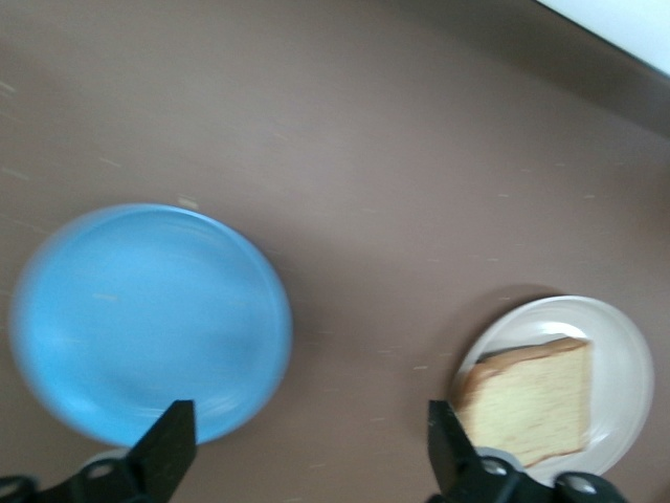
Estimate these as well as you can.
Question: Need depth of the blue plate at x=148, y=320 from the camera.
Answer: 0.333 m

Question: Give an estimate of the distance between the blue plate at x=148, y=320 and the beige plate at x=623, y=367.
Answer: 0.453 m

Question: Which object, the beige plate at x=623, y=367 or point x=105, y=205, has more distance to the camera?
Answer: the beige plate at x=623, y=367

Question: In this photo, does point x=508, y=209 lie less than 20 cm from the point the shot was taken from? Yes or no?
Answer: no

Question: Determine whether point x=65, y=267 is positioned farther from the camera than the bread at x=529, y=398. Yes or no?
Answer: no

